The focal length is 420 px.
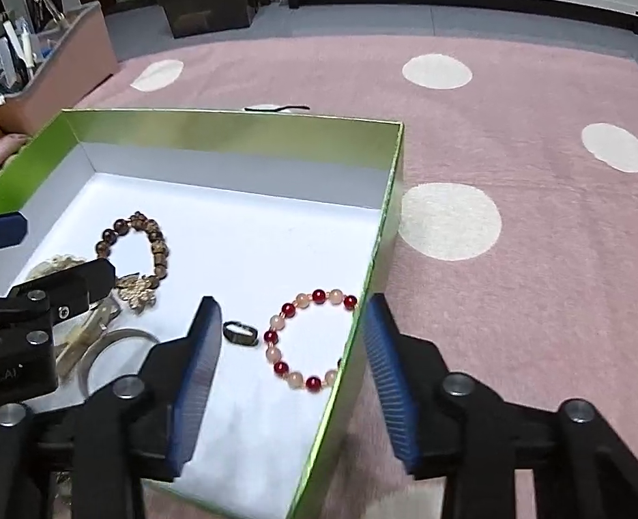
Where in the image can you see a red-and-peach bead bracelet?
[310,337]

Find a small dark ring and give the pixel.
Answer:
(240, 334)

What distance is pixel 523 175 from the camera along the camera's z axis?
0.952 ft

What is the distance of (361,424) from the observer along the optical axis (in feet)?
0.661

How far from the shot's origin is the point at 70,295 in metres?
0.144

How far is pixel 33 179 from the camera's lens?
276mm

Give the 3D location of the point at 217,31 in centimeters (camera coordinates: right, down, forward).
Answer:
(-43.5, -97.1, 158.0)

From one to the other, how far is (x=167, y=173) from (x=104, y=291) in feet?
0.553

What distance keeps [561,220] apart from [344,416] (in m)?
0.204

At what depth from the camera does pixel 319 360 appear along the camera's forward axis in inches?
8.79

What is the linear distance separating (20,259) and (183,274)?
15.0cm

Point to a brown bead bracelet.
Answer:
(138,237)

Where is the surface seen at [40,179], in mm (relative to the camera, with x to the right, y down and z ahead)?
(-226, -58, 283)

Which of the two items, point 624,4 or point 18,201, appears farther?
point 624,4

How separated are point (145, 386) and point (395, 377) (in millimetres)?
54

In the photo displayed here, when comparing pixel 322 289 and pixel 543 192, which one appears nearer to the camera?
pixel 322 289

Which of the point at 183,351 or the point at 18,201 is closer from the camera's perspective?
the point at 183,351

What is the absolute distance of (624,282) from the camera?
223 millimetres

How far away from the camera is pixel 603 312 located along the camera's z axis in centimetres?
21.5

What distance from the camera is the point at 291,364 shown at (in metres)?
0.223
